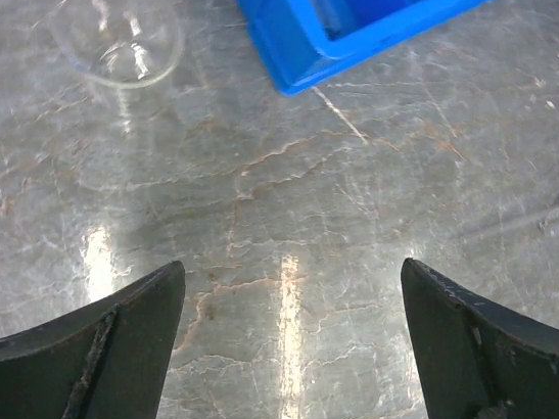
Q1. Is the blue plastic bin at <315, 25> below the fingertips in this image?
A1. No.

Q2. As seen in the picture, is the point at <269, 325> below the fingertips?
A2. Yes.

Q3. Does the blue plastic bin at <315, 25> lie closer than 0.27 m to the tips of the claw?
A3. Yes.

